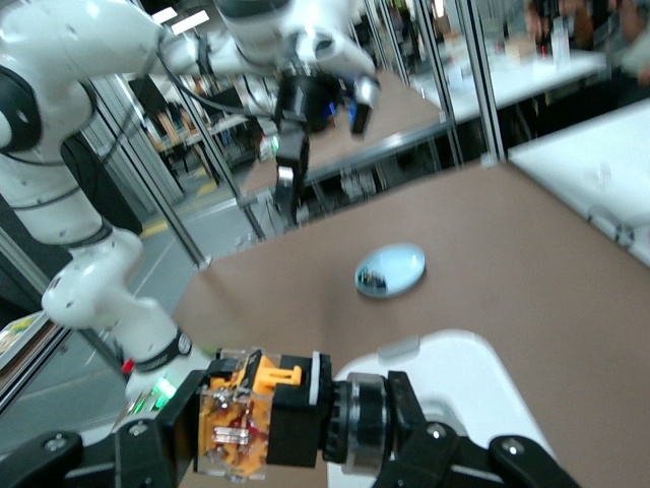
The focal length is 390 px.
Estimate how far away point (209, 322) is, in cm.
113.2
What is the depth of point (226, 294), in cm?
123.3
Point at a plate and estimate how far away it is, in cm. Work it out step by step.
Position in the image: (387, 273)
Edge pixels: (356, 282), (424, 259)
Span in pixels = √((424 - 356)² + (282 - 259)²) = 72 px
Real span ≈ 17.9 cm
Distance from the camera = focal length · real span / span in pixels = 390 · 17.9 / 72 = 97.0 cm
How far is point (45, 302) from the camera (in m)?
0.692
